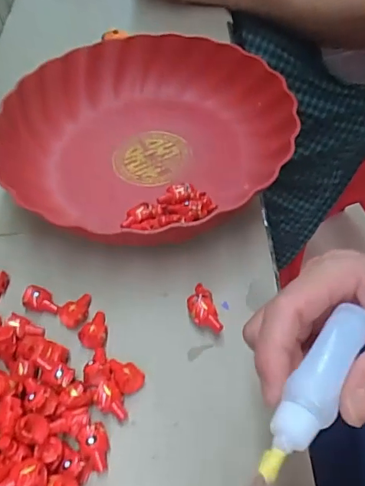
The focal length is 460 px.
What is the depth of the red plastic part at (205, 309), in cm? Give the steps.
Endpoints: (197, 283), (217, 335)
Physical size: about 3.8 cm
Apparent size = sqrt((217 - 197)^2 + (335 - 283)^2) = 56 px
Depth = focal length * physical size / apparent size = 460 * 3.8 / 56 = 31.2 cm
